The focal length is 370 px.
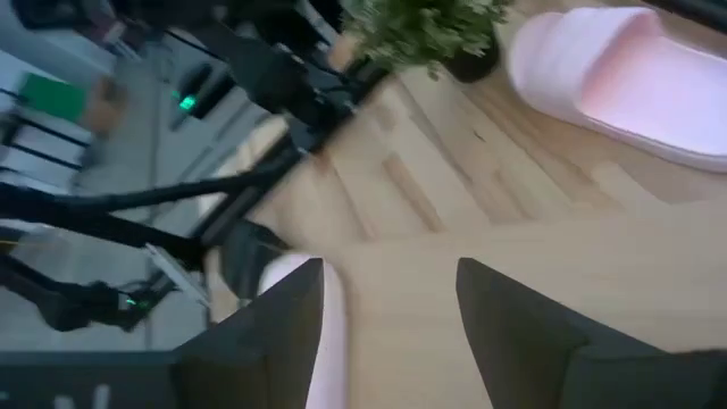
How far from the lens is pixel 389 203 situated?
486mm

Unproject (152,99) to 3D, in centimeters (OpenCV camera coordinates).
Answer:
(-272.6, -142.9, 482.2)

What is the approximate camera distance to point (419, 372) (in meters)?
0.23

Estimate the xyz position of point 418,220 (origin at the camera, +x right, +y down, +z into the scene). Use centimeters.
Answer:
(7.1, 1.6, 44.8)

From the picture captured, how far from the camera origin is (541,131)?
1.282 ft

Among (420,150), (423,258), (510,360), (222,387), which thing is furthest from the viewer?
(420,150)

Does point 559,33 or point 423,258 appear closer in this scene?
point 423,258

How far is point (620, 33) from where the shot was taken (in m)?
0.32

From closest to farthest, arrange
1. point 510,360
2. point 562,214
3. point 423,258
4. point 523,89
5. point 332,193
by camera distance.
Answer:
point 510,360 < point 423,258 < point 562,214 < point 523,89 < point 332,193

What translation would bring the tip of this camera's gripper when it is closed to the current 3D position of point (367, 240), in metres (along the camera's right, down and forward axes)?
(-0.001, 0.024, 0.378)

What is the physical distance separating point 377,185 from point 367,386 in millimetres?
302

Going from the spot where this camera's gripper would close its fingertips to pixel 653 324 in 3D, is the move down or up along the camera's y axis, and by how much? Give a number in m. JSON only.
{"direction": "down", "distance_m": 0.036}

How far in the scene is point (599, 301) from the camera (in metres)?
0.19

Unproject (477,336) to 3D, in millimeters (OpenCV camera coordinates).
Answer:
(29, 32, 92)

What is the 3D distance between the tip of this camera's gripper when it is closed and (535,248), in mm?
140

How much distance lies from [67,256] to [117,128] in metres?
2.21

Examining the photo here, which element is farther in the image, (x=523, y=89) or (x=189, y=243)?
(x=189, y=243)

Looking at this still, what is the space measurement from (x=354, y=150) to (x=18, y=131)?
6.65 m

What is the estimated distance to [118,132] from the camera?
17.362 ft

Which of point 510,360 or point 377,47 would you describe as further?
point 377,47

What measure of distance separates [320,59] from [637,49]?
50.3 centimetres

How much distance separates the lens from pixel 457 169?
43.9 cm

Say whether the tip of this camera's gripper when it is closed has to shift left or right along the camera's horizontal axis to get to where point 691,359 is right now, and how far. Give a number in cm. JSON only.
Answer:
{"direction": "right", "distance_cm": 2.7}

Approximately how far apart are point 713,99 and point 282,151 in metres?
0.57

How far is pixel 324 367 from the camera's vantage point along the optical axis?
0.25 meters

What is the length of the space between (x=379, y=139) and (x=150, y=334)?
2.084 ft

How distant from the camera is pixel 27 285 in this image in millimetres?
669
